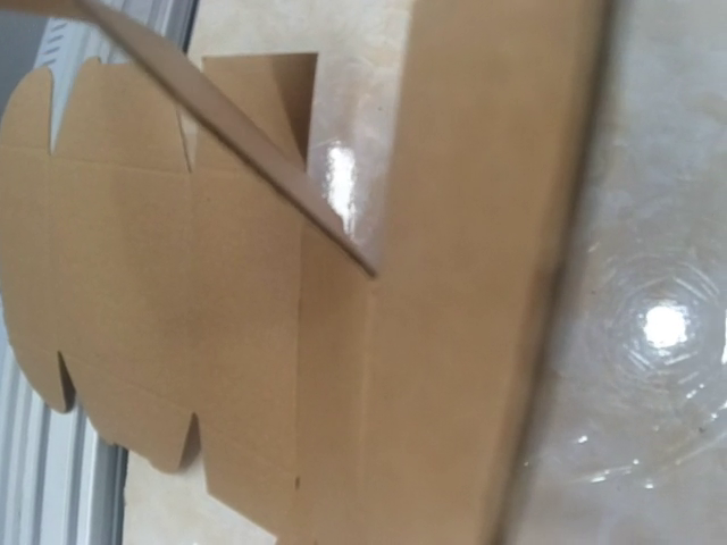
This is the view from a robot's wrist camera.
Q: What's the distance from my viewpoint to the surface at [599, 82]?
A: About 0.24 m
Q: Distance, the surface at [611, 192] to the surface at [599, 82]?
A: About 0.05 m
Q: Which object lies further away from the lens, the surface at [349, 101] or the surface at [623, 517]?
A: The surface at [349, 101]
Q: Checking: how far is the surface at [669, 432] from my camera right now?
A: About 0.20 m
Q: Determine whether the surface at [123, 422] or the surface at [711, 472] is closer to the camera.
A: The surface at [711, 472]
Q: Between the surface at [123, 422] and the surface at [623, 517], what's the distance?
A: About 0.23 m
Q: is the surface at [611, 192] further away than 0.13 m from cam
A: Yes
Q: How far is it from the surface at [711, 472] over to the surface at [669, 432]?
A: About 0.02 m
